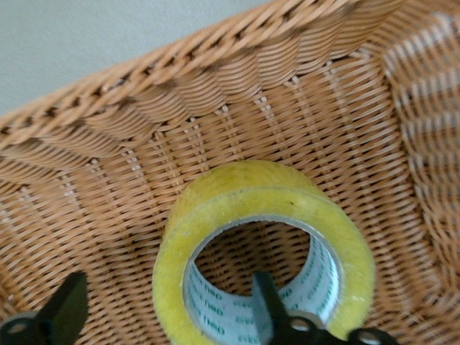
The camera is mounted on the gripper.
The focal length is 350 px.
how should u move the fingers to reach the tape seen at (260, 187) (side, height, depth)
right: 4.1cm, up: 4.8cm and back: 0.5cm
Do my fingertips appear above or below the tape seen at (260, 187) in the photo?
below
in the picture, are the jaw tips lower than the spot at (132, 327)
no
